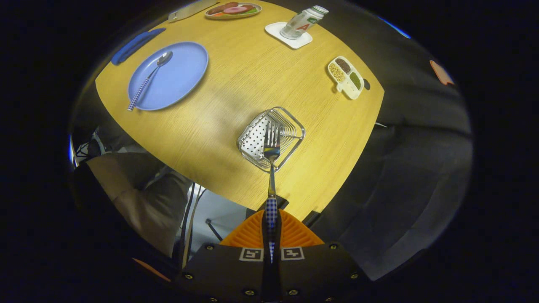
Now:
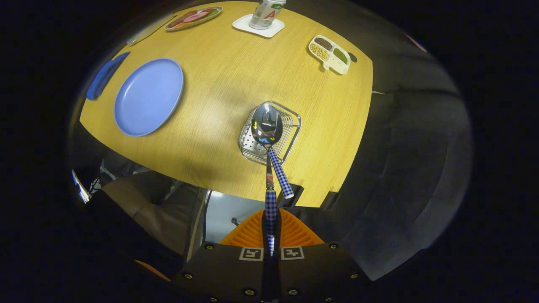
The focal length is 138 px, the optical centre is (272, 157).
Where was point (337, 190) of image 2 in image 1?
[320, 210]
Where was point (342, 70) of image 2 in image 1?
[353, 95]
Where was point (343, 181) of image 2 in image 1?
[327, 203]
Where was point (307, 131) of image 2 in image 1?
[305, 147]
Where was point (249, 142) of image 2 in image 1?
[248, 145]
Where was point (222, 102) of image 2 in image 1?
[233, 99]
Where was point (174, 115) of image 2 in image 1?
[184, 100]
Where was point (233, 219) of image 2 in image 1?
[207, 220]
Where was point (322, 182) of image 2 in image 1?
[308, 200]
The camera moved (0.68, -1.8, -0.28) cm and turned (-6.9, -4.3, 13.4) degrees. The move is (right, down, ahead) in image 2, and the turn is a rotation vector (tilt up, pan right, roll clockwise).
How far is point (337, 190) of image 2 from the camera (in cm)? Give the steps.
Same point in image 1: (320, 210)
Lens distortion: too large to triangulate
Estimated depth ≈ 41.2 cm
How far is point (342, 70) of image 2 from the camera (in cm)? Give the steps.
Same point in image 1: (353, 95)
Lens distortion: too large to triangulate
Estimated depth ≈ 29.8 cm
